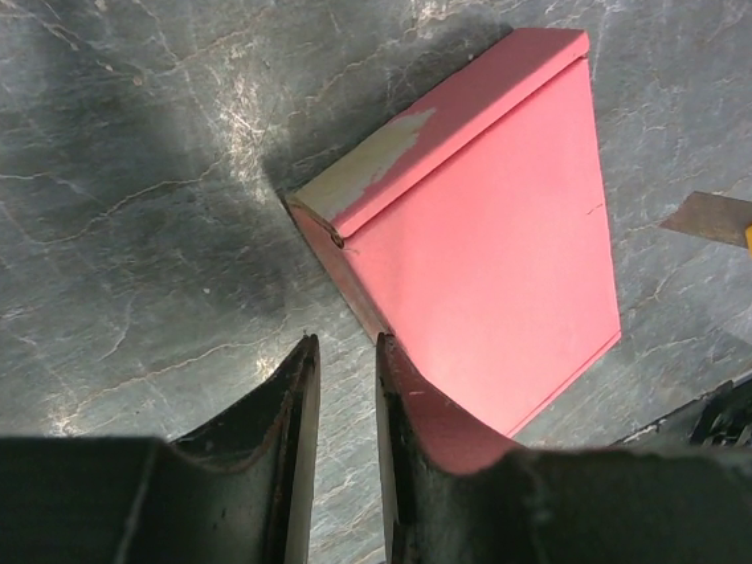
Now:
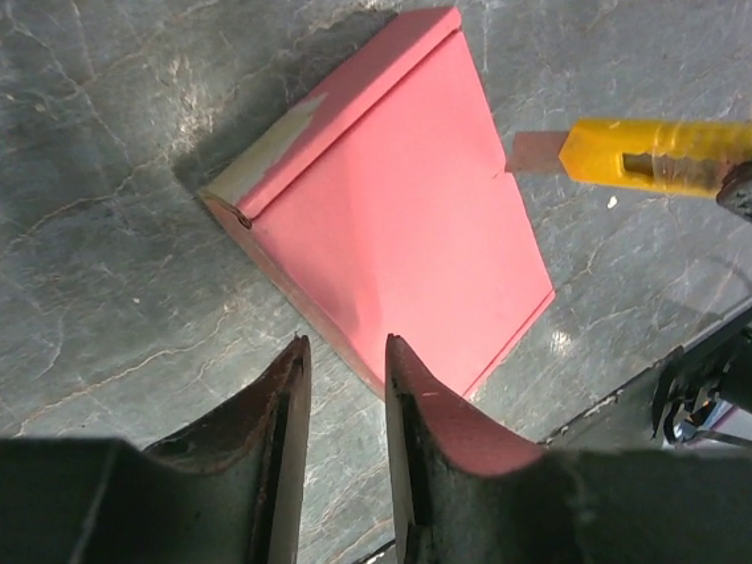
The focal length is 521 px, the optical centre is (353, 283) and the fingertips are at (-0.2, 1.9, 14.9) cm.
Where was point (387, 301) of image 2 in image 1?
[458, 328]
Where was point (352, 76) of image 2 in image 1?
[464, 94]
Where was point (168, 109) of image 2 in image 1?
[266, 93]
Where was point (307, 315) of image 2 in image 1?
[369, 327]
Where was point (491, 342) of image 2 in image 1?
[551, 377]
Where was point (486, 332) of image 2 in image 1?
[547, 366]
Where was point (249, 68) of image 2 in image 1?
[355, 56]
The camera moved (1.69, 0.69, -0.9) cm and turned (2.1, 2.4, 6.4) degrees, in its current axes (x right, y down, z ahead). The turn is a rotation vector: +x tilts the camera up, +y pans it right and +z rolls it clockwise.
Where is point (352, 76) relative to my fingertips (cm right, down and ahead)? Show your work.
Match in image 1: (464, 94)
Lens distortion: small
With the camera's turn undone = (464, 94) rotated by (-2.1, -2.4, -6.4) degrees = (420, 107)
Disparity in x = 420 - 352 = 68 px
Pixels from centre = 420 - 353 = 67 px
Depth = (focal length * move right - pixels from centre * move ahead) / disparity = (521 * 1.69 - 67 * (-0.9)) / 68 = (880.49 - (-60.3)) / 68 = 940.79 / 68 = 13.8 cm
Right of the camera = (x - centre x) * depth / focal length = (352 - 353) * 13.8 / 521 = 0.0 cm
Down from the camera = (y - centre y) * depth / focal length = (76 - 283) * 13.8 / 521 = -5.5 cm
Offset = (right, down, depth) - fingertips = (0.0, -5.5, 13.8) - (-0.2, 1.9, 14.9) = (0.2, -7.4, -1.1) cm
Would the fingertips close on that exact spot? no
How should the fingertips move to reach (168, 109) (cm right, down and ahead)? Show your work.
Match in image 1: (266, 93)
Lens distortion: small
With the camera's turn undone = (266, 93) rotated by (-2.1, -2.4, -6.4) degrees = (225, 125)
Disparity in x = 225 - 168 = 57 px
Pixels from centre = 225 - 353 = -128 px
Depth = (focal length * move right - pixels from centre * move ahead) / disparity = (521 * 1.69 - (-128) * (-0.9)) / 57 = (880.49 - 115.2) / 57 = 765.29 / 57 = 13.4 cm
Right of the camera = (x - centre x) * depth / focal length = (168 - 353) * 13.4 / 521 = -4.8 cm
Down from the camera = (y - centre y) * depth / focal length = (109 - 283) * 13.4 / 521 = -4.5 cm
Offset = (right, down, depth) - fingertips = (-4.8, -4.5, 13.4) - (-0.2, 1.9, 14.9) = (-4.6, -6.4, -1.5) cm
Would the fingertips close on that exact spot? no
